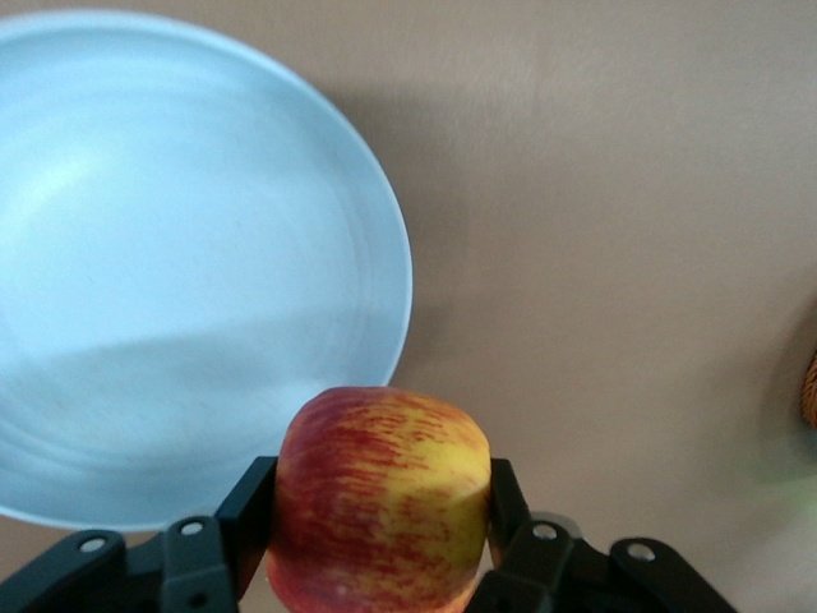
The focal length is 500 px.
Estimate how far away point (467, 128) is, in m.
0.238
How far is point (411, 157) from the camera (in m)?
0.232
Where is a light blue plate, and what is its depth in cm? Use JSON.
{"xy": [206, 261], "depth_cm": 20.7}
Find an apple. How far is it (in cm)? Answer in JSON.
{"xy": [378, 530], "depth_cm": 11.4}
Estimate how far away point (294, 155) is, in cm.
20.0
